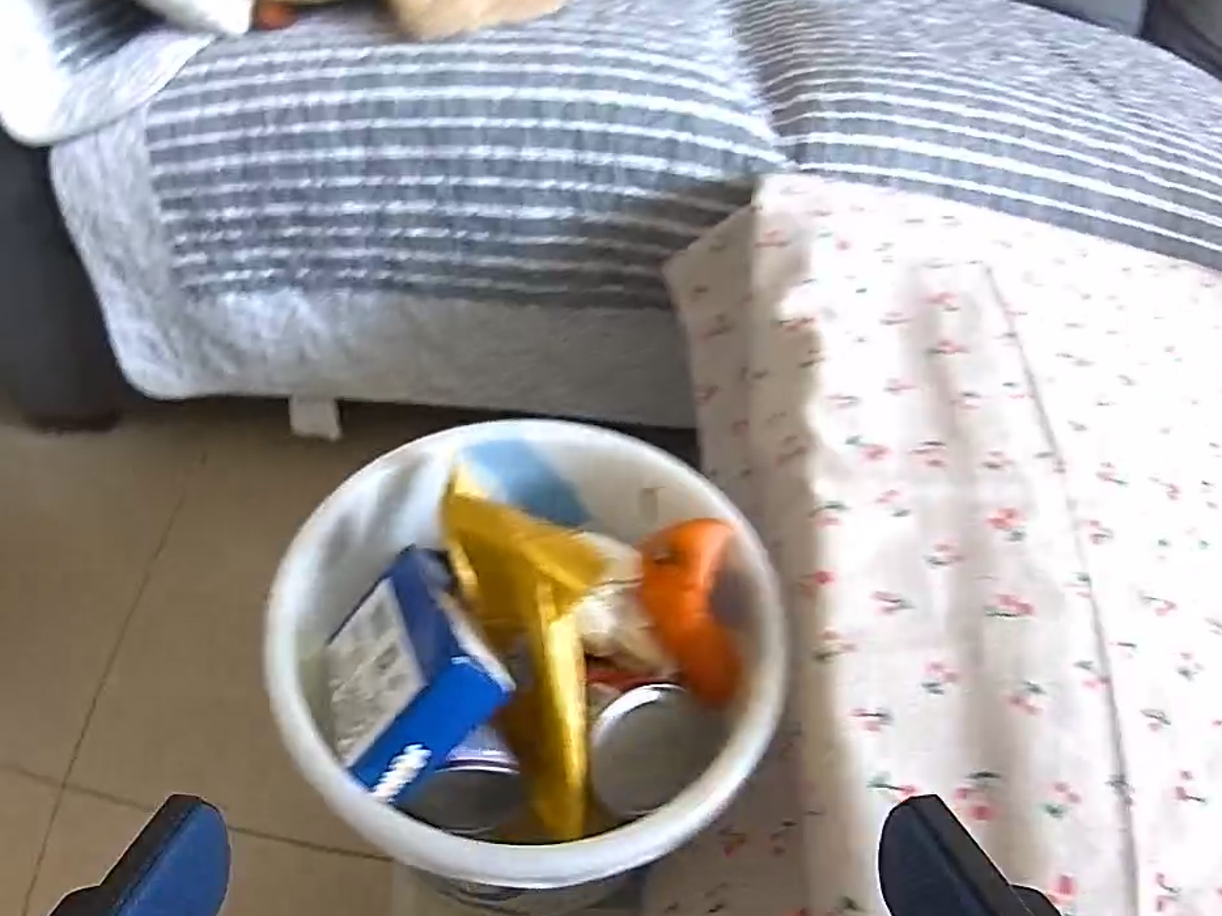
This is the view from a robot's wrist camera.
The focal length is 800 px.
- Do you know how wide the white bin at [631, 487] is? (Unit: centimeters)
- 17.8cm
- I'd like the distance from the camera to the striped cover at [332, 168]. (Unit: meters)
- 0.476m
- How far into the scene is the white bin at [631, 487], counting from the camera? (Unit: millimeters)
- 331mm
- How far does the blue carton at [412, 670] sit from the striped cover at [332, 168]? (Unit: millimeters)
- 393mm
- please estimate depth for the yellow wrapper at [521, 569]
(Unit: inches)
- 10.0in
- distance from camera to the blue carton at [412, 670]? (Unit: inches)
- 9.8in
